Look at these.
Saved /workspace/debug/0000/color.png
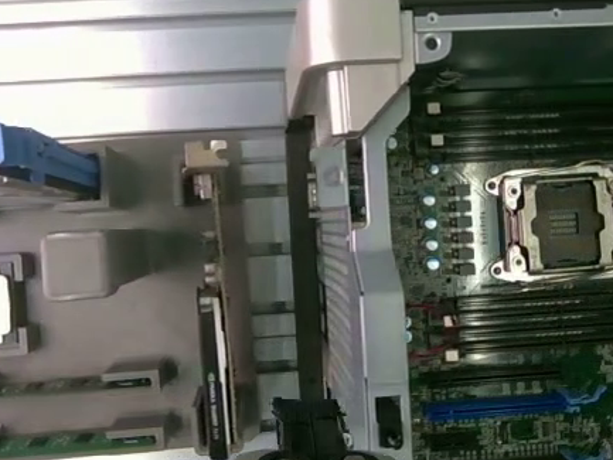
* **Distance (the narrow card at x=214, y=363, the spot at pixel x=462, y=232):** 0.178 m.
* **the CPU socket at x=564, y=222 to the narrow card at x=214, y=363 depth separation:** 0.076 m.
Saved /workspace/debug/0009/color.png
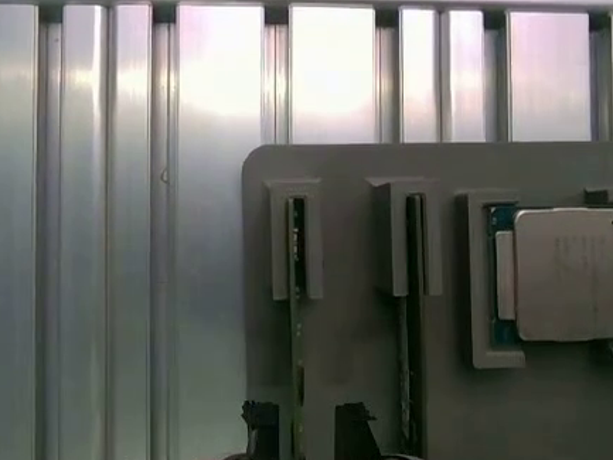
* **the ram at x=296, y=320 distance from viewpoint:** 0.170 m.
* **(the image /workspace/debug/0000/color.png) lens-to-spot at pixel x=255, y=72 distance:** 0.380 m.
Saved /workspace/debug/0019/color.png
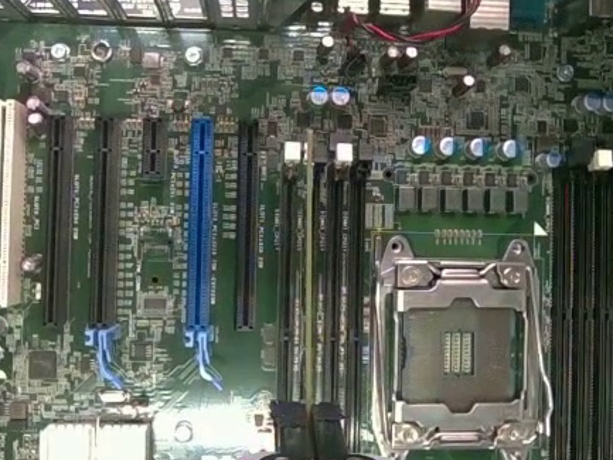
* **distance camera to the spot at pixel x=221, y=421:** 0.244 m.
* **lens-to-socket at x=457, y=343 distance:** 0.252 m.
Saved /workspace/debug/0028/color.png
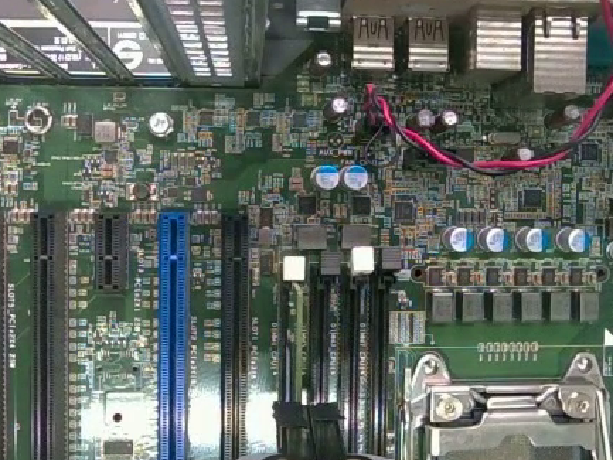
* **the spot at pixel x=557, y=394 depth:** 0.200 m.
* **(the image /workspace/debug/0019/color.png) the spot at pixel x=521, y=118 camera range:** 0.258 m.
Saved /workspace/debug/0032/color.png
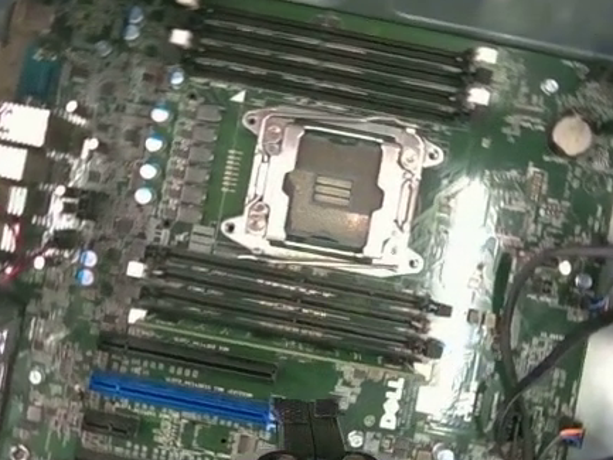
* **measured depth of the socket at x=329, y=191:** 0.282 m.
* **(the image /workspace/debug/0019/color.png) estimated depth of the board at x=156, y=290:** 0.241 m.
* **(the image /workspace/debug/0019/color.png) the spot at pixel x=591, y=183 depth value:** 0.257 m.
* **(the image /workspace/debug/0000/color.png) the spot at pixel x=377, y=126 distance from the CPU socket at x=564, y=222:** 0.205 m.
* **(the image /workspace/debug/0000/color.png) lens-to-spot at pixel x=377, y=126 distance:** 0.230 m.
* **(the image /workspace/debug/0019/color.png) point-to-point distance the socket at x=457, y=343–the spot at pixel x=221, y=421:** 0.110 m.
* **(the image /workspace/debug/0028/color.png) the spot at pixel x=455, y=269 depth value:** 0.198 m.
